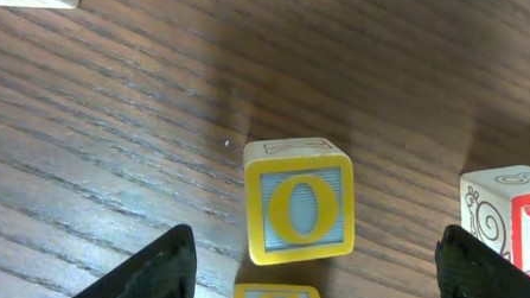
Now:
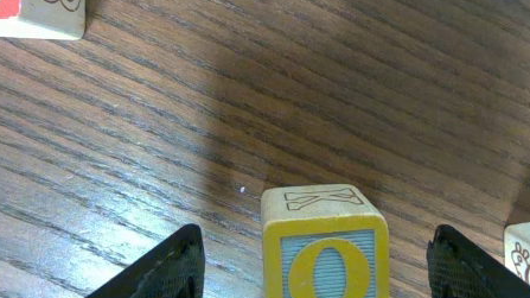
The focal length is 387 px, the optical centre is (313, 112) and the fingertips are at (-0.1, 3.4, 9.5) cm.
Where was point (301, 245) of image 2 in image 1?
[278, 181]
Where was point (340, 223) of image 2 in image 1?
[311, 162]
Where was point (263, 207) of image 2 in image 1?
[245, 156]
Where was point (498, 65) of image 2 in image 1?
[453, 32]
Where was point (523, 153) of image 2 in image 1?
[476, 110]
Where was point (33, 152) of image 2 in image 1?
[36, 111]
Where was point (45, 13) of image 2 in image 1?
out of view
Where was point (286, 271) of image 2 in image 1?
[265, 204]
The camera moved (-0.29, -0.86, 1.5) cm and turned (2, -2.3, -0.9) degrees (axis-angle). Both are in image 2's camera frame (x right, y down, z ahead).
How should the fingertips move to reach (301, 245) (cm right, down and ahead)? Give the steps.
Match in image 1: (278, 181)
Lens distortion: small
With the camera's turn undone = (278, 181) rotated by (-2, 2.3, 0.9) degrees = (292, 194)
Parallax in y = 194 - 245 = -51 px
Pixels from centre = 194 - 112 = 82 px
Depth = (focal length · move down - pixels from centre · move ahead) / parallax = (387 · (-0.86) - 82 · 1.5) / (-51) = (-332.82 - 123) / (-51) = -455.82 / (-51) = 8.9 cm
Right of the camera = (x - centre x) · depth / focal length = (301 - 313) · 8.9 / 387 = -0.3 cm
Down from the camera = (y - centre y) · depth / focal length = (245 - 112) · 8.9 / 387 = 3.1 cm
Offset = (right, down, depth) - fingertips = (-0.3, 3.1, 8.9) - (-0.1, 3.4, 9.5) = (-0.2, -0.3, -0.6) cm
If I closed now, would that point be between the fingertips? yes
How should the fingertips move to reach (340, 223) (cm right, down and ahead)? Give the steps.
Match in image 1: (311, 162)
Lens distortion: small
With the camera's turn undone = (311, 162) rotated by (-2, 2.3, 0.9) degrees = (326, 176)
Parallax in y = 176 - 223 = -47 px
Pixels from centre = 176 - 112 = 64 px
Depth = (focal length · move down - pixels from centre · move ahead) / parallax = (387 · (-0.86) - 64 · 1.5) / (-47) = (-332.82 - 96) / (-47) = -428.82 / (-47) = 9.1 cm
Right of the camera = (x - centre x) · depth / focal length = (340 - 313) · 9.1 / 387 = 0.6 cm
Down from the camera = (y - centre y) · depth / focal length = (223 - 112) · 9.1 / 387 = 2.6 cm
Offset = (right, down, depth) - fingertips = (0.6, 2.6, 9.1) - (-0.1, 3.4, 9.5) = (0.7, -0.8, -0.4) cm
If I closed now, would that point be between the fingertips? yes
